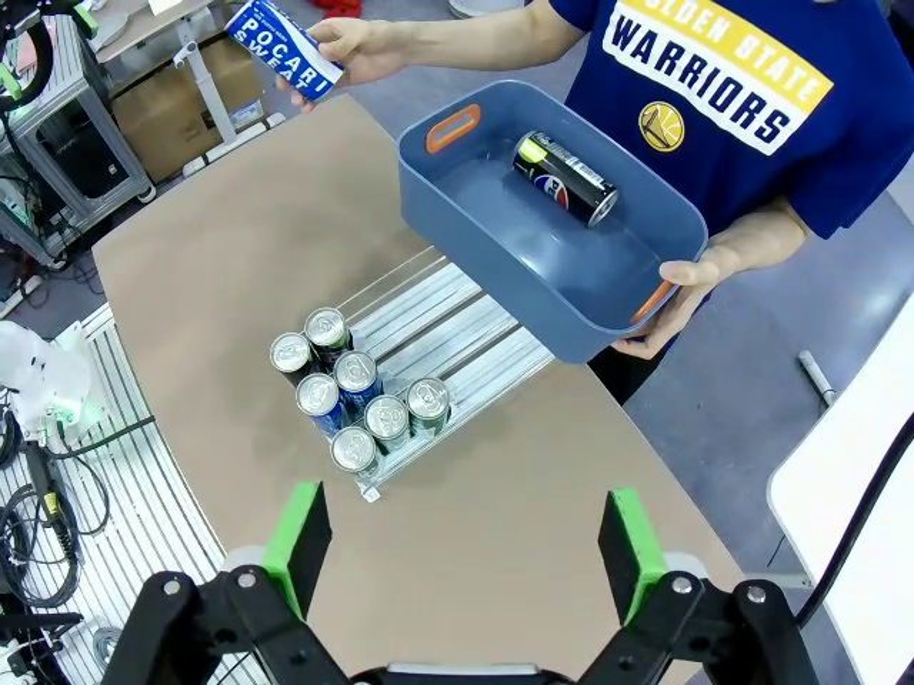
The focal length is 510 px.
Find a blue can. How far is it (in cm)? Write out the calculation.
Position in the image: (319, 400)
Opposite edges: (310, 416), (338, 389)
Apparent size = √((338 − 310)² + (416 − 389)²) = 39 px
True size ≈ 4.6 cm
Distance = focal length × true size ÷ apparent size = 510 × 4.6 ÷ 39 = 60.2 cm
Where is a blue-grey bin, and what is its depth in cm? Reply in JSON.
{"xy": [581, 286], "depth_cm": 53.0}
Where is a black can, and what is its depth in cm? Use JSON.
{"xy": [550, 167], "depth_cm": 51.5}
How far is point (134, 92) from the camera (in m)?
1.584
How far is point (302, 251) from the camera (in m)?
0.806
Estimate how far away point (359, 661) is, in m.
0.611
